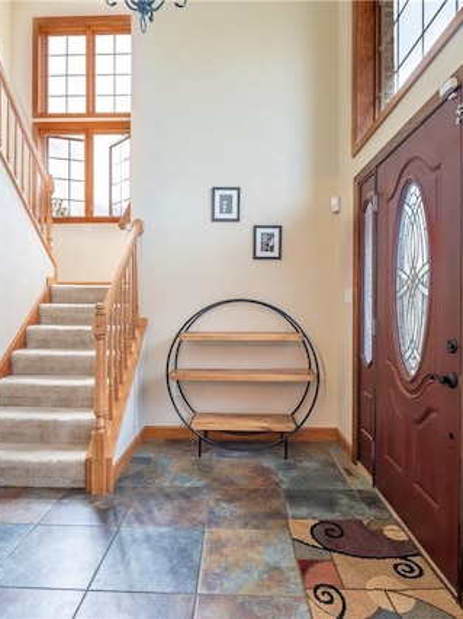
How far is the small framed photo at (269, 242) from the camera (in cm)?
353.9
